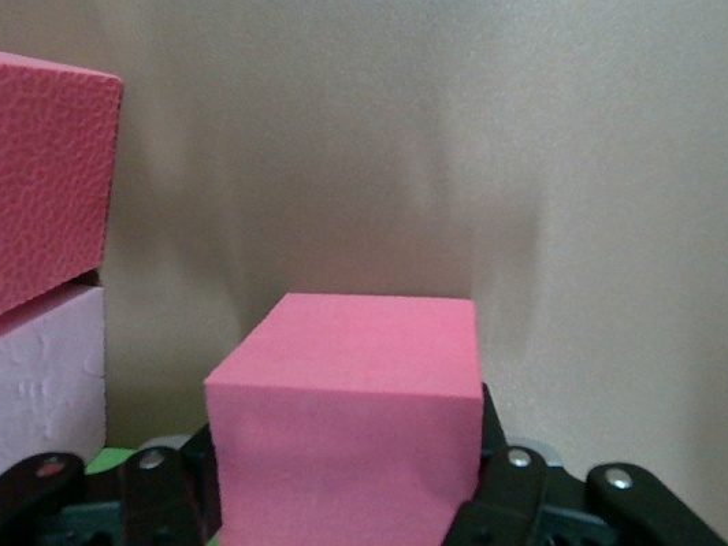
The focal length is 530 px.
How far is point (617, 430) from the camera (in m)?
0.174
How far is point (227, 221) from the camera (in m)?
0.165
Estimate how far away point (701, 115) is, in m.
0.154
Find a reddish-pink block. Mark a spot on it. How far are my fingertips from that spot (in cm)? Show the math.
Where the fingertips would meet: pixel (365, 423), depth ≈ 16.4 cm
Reddish-pink block: pixel (36, 121), depth ≈ 12.7 cm
Ahead = object depth − fingertip depth = 12.7 − 16.4 = -3.7 cm
Right of the fingertips ≈ -7.7 cm
Down from the fingertips ≈ -8.7 cm
Distance = √(ahead² + right² + down²) = √((-3.7)² + (-7.7)² + (-8.7)²) = 12.2 cm
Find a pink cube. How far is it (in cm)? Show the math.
Location: (346, 403)
Opposite edges: (211, 420), (481, 420)
Apparent span = 481 − 211 = 270 px
Actual span ≈ 5.7 cm
Distance from the camera = focal length × actual span ÷ apparent span = 530 × 5.7 ÷ 270 = 11.2 cm
